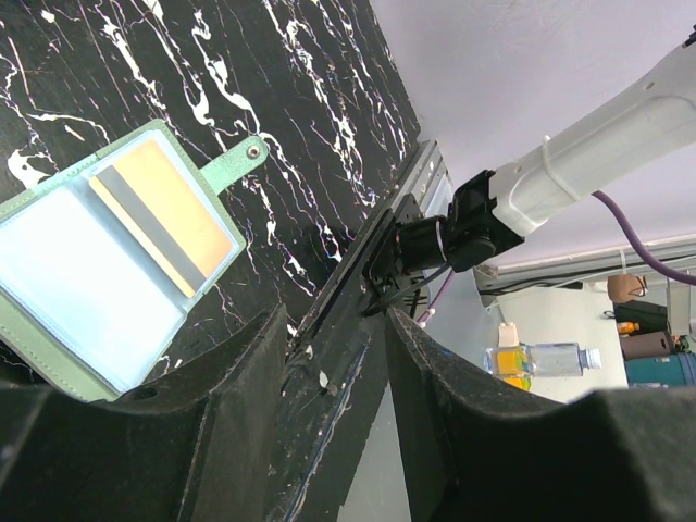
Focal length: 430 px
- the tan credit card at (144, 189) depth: 9.6 in
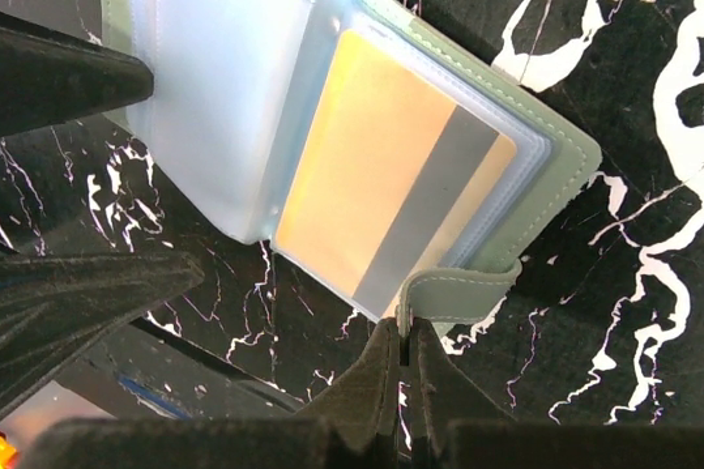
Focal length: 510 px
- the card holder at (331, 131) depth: 6.0 in
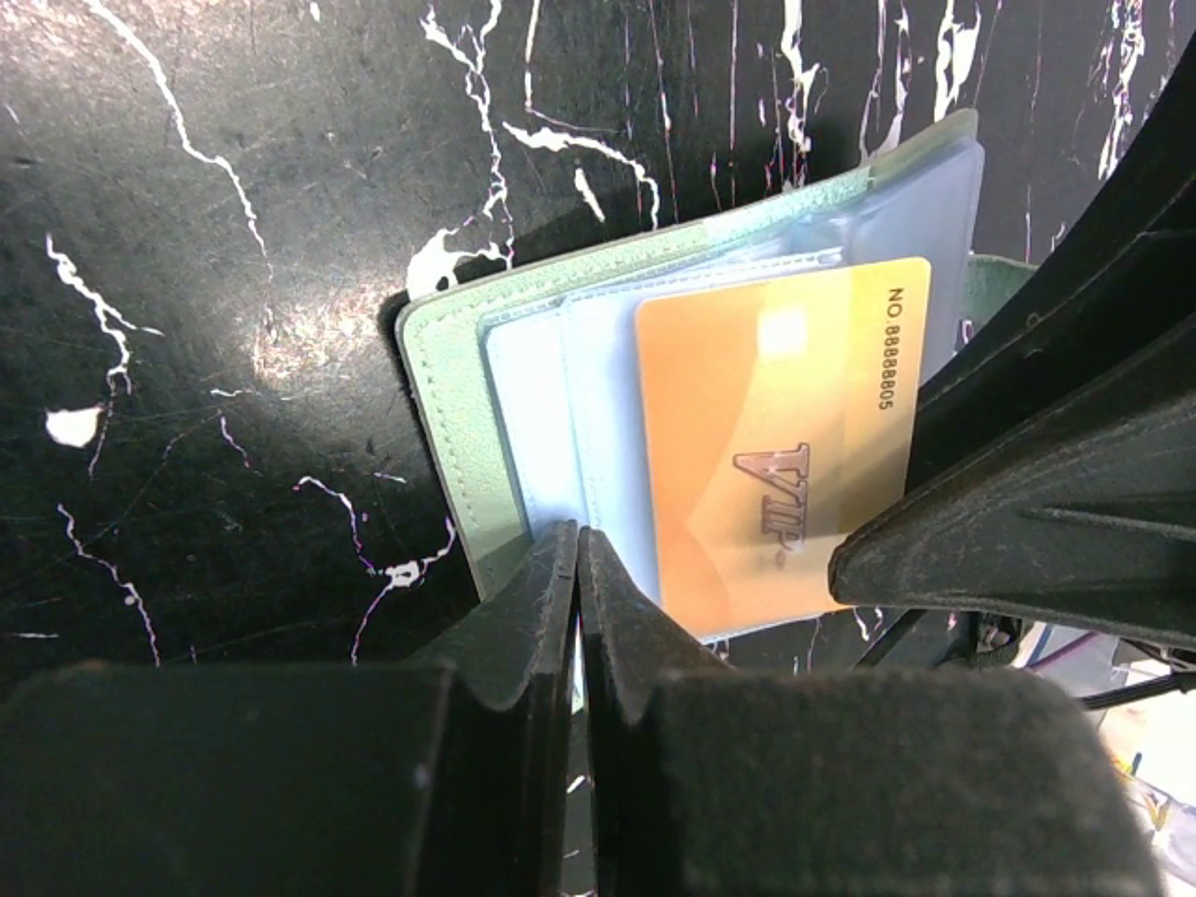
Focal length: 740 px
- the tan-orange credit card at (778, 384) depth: 5.5 in
